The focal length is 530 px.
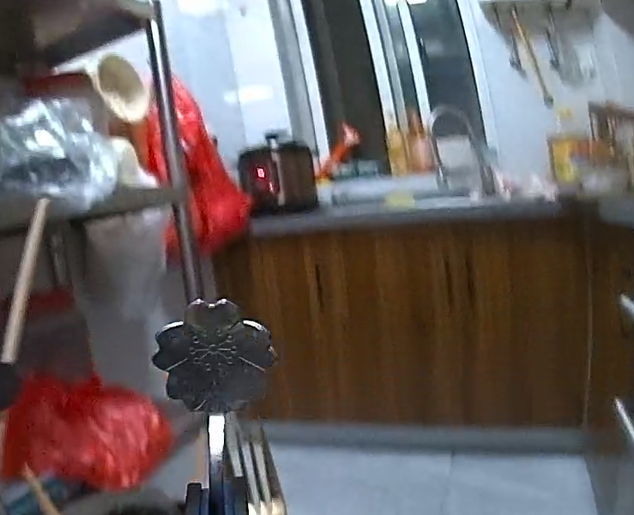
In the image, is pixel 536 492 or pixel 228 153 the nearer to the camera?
pixel 536 492

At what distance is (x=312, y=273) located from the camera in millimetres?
1661

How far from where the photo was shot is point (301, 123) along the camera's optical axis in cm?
218.5

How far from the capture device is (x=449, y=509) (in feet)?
4.23

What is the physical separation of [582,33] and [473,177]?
2.548ft

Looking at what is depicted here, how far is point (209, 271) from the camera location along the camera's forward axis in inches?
69.75

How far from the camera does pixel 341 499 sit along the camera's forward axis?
139.2 centimetres

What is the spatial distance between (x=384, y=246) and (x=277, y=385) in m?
0.60

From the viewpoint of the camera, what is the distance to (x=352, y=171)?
2.27 meters

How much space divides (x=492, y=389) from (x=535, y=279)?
0.36 meters

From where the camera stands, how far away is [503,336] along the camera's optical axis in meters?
1.50

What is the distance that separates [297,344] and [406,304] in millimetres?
386

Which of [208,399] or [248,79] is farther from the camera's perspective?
[248,79]

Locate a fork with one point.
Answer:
(256, 473)

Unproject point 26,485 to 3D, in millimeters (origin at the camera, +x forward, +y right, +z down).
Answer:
(571, -381, 292)

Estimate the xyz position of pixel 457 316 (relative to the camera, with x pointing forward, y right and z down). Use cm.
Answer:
(153.9, 42.3, 16.2)

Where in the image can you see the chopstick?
(21,301)

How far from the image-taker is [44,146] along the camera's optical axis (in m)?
0.61
